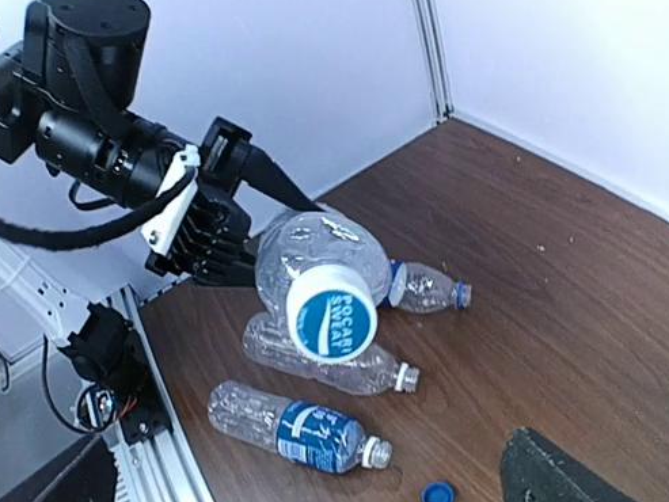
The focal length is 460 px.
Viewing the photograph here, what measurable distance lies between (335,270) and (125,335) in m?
0.461

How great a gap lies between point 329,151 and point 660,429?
2.276 ft

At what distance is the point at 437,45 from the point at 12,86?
31.17 inches

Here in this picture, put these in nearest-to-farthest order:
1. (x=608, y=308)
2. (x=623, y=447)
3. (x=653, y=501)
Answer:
(x=653, y=501) → (x=623, y=447) → (x=608, y=308)

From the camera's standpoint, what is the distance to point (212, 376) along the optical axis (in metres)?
0.586

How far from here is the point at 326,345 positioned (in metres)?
0.161

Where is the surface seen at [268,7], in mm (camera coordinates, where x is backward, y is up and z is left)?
(-644, 380, 100)

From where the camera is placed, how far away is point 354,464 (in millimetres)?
438

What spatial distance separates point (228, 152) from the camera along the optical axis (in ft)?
0.833

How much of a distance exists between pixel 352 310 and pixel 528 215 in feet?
1.865

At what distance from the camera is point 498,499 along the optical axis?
1.288 ft

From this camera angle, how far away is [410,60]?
84.3 cm

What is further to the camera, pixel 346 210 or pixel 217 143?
pixel 346 210

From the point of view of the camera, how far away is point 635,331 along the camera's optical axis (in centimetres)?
46.9

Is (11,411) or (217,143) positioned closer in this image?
(217,143)

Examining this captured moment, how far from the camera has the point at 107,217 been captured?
0.689 metres

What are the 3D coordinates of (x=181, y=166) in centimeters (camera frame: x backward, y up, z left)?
(-20.5, 3.9, 7.2)

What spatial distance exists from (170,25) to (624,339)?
0.732 meters

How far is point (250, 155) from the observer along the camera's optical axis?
25.8 centimetres

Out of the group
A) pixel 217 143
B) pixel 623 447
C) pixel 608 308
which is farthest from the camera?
pixel 608 308

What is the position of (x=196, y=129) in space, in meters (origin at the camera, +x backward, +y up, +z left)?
(-0.682, 0.190, 0.216)

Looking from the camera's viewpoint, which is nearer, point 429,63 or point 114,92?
point 114,92

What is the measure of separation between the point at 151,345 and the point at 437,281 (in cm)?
42.6
